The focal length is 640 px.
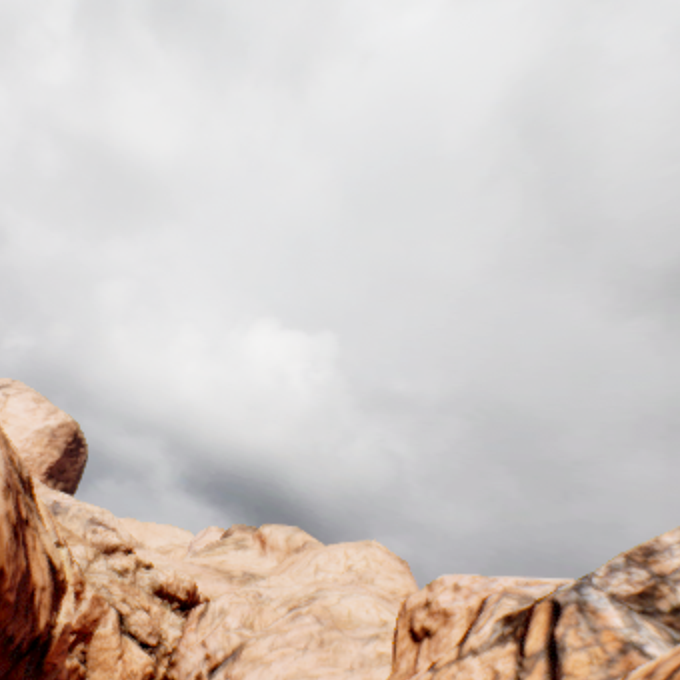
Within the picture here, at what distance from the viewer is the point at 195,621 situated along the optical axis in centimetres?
3500

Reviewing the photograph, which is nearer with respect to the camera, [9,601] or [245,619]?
[9,601]

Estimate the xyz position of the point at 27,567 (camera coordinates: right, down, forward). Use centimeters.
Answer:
(-425, 307, 805)

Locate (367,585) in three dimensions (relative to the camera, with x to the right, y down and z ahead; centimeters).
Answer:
(123, 1431, 3781)

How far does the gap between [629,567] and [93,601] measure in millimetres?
24367

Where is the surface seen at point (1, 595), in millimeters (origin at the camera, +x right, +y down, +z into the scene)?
(-3859, 2899, 6714)

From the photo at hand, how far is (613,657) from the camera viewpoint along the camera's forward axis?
17274 mm

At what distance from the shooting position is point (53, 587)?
9.87m

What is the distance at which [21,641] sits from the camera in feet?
25.9

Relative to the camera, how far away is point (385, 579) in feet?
129

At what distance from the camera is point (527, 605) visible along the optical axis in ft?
70.1

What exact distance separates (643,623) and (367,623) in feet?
49.8

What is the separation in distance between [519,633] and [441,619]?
6.13 meters

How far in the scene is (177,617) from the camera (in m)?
36.6

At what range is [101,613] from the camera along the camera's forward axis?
102ft

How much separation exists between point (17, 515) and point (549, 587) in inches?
794

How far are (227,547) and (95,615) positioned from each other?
29.5 m

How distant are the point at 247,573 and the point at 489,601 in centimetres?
2994

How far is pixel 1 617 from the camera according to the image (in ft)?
22.9
